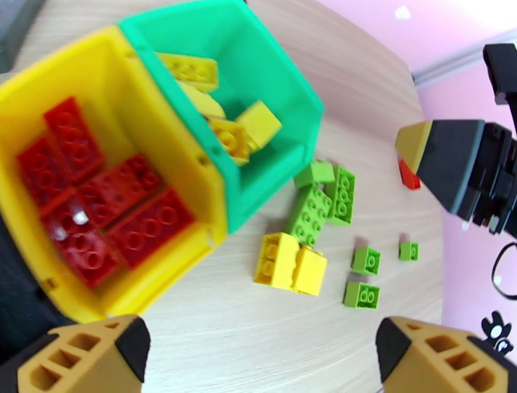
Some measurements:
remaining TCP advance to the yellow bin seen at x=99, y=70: 13.3 centimetres.
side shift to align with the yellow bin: Left 12.6 centimetres.
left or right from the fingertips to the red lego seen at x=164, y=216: Left.
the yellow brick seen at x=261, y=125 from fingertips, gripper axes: Left 0.1 centimetres, then up 3.5 centimetres, then forward 18.7 centimetres.
